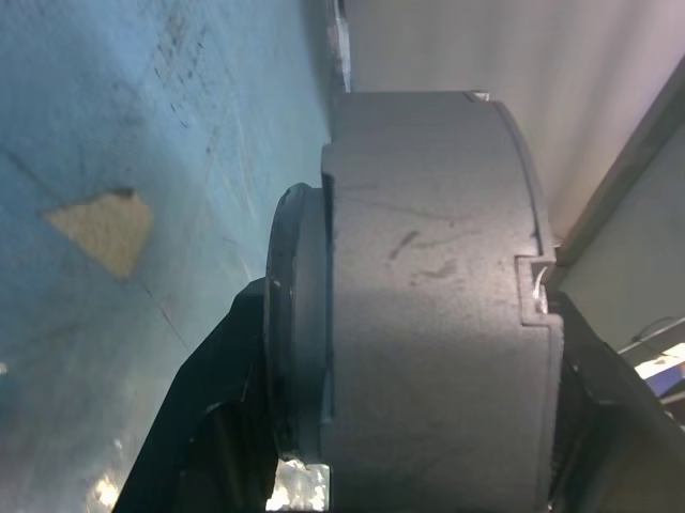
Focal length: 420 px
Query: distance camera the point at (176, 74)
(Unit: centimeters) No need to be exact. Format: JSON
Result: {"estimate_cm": 14}
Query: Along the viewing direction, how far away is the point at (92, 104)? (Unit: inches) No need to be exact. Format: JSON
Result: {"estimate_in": 4}
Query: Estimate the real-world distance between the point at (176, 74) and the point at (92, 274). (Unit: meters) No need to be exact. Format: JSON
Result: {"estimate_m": 0.08}
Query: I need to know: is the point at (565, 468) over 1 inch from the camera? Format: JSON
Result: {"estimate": true}
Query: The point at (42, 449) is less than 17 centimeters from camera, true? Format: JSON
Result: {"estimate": true}
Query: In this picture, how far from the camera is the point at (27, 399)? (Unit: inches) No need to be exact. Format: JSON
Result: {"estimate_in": 3}
